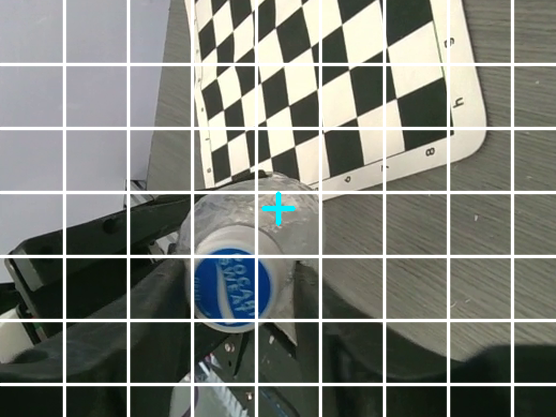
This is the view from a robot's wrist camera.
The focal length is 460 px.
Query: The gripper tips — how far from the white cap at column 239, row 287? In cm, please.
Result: 1.3 centimetres
